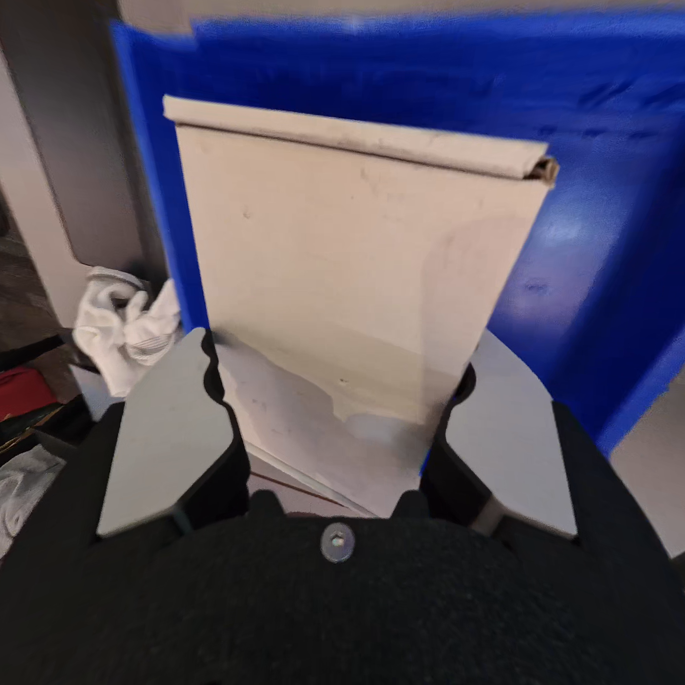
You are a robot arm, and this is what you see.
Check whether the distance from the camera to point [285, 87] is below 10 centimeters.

no

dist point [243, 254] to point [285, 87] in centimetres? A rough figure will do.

10 centimeters

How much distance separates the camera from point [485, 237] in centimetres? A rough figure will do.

7 centimeters

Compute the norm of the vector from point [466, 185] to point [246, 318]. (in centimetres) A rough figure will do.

8 centimeters

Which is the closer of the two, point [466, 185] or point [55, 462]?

point [466, 185]

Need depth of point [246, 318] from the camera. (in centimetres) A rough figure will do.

11 centimeters

